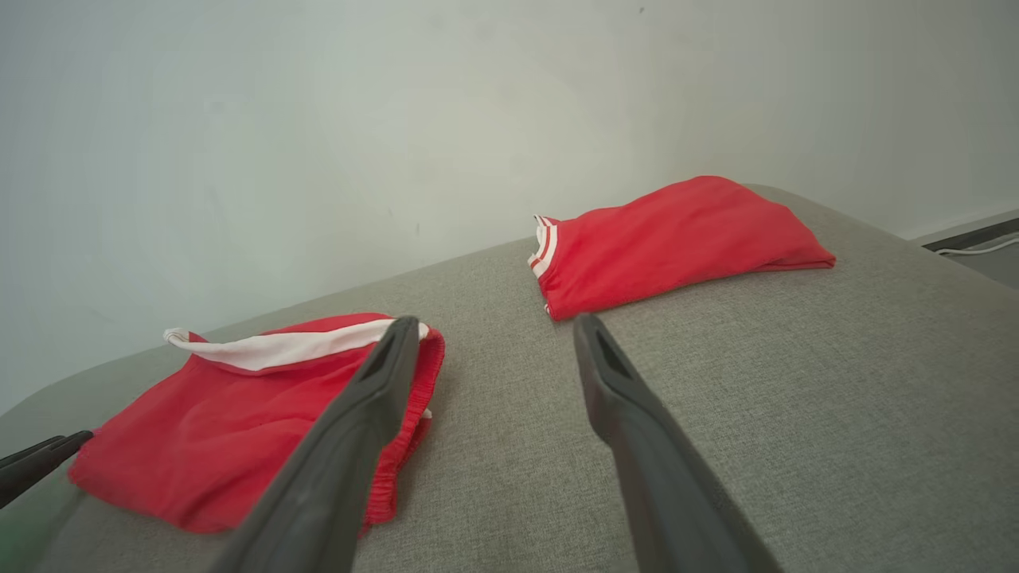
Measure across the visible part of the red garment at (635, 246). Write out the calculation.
True span ≈ 17.8 cm
Opposite edges: (532, 267), (795, 216)
Span in the image = sqrt((795 - 532)^2 + (267 - 216)^2) = 268 px
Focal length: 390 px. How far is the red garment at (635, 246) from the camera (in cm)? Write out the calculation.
Distance = focal length * true span / span in the image = 390 * 17.8 / 268 = 25.9 cm
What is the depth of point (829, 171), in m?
0.495
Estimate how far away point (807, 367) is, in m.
0.189
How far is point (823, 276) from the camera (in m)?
0.239
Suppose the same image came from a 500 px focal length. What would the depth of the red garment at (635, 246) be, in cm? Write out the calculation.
Distance = focal length * true span / span in the image = 500 * 17.8 / 268 = 33.2 cm
